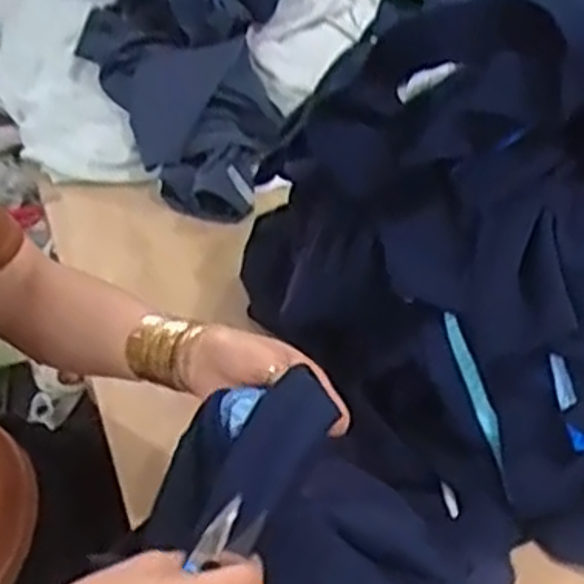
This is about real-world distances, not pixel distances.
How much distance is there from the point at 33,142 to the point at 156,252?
286mm

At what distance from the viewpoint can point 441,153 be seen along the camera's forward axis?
0.689 m

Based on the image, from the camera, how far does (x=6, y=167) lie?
1.540 meters

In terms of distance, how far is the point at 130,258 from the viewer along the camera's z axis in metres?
1.049

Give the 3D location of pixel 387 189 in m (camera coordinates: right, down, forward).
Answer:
(0.072, -0.078, 0.707)

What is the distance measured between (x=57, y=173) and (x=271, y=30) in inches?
13.73

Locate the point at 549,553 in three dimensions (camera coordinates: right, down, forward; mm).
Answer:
(184, 187, 655)

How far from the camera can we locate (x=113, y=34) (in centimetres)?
126.0

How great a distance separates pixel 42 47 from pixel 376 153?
2.581ft

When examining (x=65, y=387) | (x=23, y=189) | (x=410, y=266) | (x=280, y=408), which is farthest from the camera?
(x=23, y=189)

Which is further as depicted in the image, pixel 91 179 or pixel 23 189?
pixel 23 189

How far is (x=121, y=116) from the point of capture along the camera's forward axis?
119.3 centimetres

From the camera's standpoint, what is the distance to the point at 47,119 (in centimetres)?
122.2

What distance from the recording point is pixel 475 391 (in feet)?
2.182

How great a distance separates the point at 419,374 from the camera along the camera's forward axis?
69.4cm

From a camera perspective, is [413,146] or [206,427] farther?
[413,146]

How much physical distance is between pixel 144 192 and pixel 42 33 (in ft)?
1.124

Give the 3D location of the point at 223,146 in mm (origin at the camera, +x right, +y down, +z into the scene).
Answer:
(-85, -181, 1163)

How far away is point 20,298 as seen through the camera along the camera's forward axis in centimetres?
72.8

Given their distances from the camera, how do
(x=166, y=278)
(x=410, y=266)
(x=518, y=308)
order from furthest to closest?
(x=166, y=278) > (x=410, y=266) > (x=518, y=308)

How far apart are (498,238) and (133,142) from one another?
2.105 feet

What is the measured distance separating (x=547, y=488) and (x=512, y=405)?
0.208 feet

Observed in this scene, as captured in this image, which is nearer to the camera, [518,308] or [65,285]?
[518,308]
